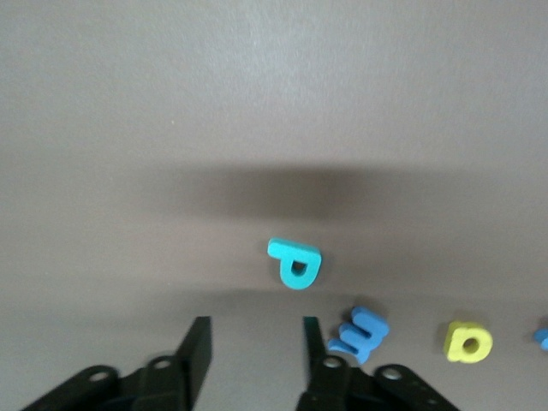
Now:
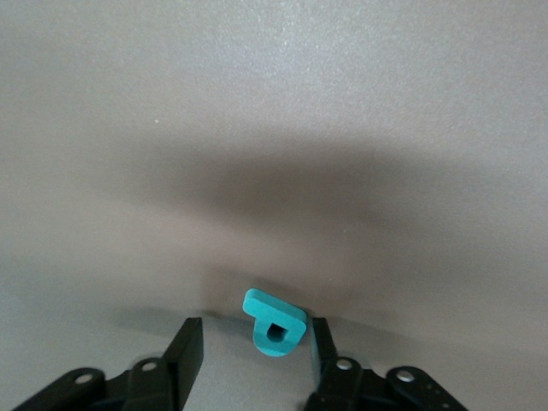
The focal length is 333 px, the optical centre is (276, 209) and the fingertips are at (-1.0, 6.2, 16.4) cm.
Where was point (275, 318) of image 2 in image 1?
[295, 255]
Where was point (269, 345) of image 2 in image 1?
[293, 278]
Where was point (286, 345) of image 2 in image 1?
[307, 277]
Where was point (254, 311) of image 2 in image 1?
[278, 253]
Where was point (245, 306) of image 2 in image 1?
[269, 251]
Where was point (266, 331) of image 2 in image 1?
[290, 268]
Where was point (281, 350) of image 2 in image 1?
[303, 282]
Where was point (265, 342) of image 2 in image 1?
[290, 279]
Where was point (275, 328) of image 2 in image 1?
[296, 264]
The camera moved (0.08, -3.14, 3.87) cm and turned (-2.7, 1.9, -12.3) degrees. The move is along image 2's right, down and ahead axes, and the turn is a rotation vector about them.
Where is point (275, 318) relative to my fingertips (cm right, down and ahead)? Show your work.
In image 1: (295, 255)
Lens distortion: small
With the camera's turn undone = (295, 255) rotated by (2.7, -1.9, 12.3) degrees = (275, 241)
Parallax in y = 241 - 318 = -77 px
Pixels from centre = 241 - 209 = 32 px
Depth = (focal length · move down - pixels from centre · move ahead) / parallax = (333 · (-3.14) - 32 · 3.87) / (-77) = (-1045.62 - 123.84) / (-77) = -1169.46 / (-77) = 15.2 cm
Right of the camera = (x - centre x) · depth / focal length = (275 - 276) · 15.2 / 333 = 0.0 cm
Down from the camera = (y - centre y) · depth / focal length = (318 - 209) · 15.2 / 333 = 5.0 cm
From the fingertips = (right, down, depth) - fingertips = (0.0, 5.0, 15.2) - (-1.0, 6.2, 16.4) = (1.0, -1.2, -1.2) cm
Between the fingers? maybe
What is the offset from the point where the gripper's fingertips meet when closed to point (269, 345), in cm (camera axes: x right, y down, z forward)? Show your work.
In image 1: (293, 278)
Lens distortion: small
With the camera's turn undone = (293, 278) rotated by (2.7, -1.9, 12.3) degrees = (269, 263)
Parallax in y = 263 - 345 = -82 px
Pixels from centre = 263 - 209 = 54 px
Depth = (focal length · move down - pixels from centre · move ahead) / parallax = (333 · (-3.14) - 54 · 3.87) / (-82) = (-1045.62 - 208.98) / (-82) = -1254.6 / (-82) = 15.3 cm
Right of the camera = (x - centre x) · depth / focal length = (269 - 276) · 15.3 / 333 = -0.3 cm
Down from the camera = (y - centre y) · depth / focal length = (345 - 209) · 15.3 / 333 = 6.2 cm
From the fingertips = (right, down, depth) - fingertips = (-0.3, 6.2, 15.3) - (-1.0, 6.2, 16.4) = (0.7, 0.0, -1.1) cm
Between the fingers? yes
